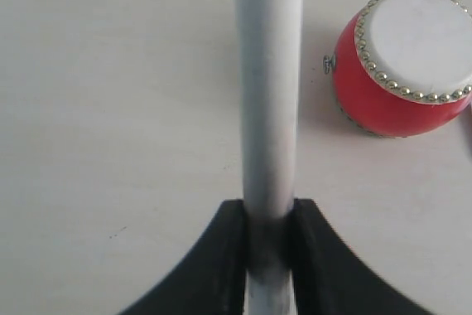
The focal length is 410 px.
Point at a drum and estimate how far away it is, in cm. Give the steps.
Position in the image: (409, 60)
Opposite edges: (350, 22), (467, 104)
Apparent size = √((467 - 350)² + (104 - 22)²) = 143 px
Real size ≈ 12.9 cm
Distance = focal length × real size / apparent size = 410 × 12.9 / 143 = 37.0 cm
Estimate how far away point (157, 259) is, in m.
0.379
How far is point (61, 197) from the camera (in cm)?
39.4
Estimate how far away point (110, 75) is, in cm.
44.9
